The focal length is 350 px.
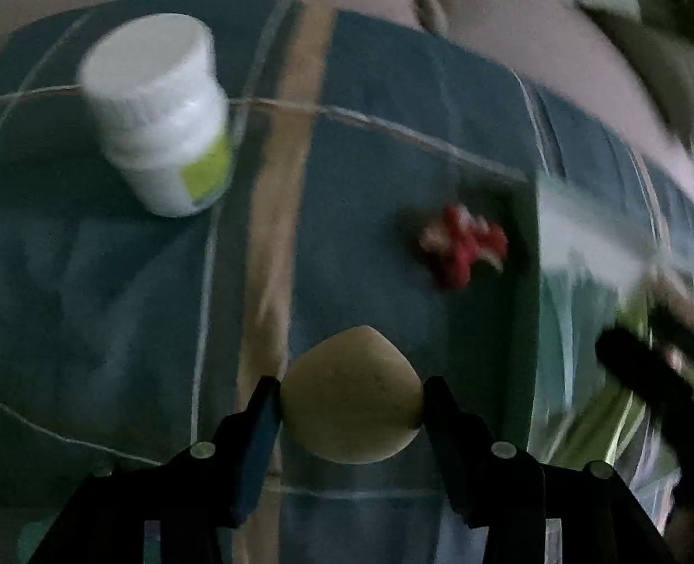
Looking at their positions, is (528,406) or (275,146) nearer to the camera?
(528,406)

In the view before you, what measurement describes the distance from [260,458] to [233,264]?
0.099m

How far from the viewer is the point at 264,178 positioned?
0.564 feet

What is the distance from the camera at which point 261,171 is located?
0.173 m

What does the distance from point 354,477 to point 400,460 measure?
0.98 inches

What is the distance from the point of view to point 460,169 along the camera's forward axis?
205mm

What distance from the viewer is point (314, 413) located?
10.1 centimetres

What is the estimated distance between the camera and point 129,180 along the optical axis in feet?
0.442

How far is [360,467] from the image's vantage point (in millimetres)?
149

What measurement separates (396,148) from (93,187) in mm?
176

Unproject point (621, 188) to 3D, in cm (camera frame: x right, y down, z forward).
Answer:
(28.2, -10.0, 26.4)

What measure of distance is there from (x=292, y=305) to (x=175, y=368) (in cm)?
6.3

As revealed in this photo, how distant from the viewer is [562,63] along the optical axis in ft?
1.055

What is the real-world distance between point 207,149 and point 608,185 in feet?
1.103

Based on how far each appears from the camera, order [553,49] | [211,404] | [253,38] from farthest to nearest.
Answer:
1. [553,49]
2. [253,38]
3. [211,404]

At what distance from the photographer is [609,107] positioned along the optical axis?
33.0cm

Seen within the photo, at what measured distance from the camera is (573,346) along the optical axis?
0.538 ft

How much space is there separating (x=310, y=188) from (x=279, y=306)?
6.4cm

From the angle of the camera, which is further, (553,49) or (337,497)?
(553,49)

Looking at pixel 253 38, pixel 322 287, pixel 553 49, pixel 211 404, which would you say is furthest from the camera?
pixel 553 49

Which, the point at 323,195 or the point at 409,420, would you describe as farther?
the point at 323,195

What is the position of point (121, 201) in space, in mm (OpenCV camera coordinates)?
(-118, -44, 151)

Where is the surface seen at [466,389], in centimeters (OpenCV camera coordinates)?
(6.4, 5.7, 17.1)
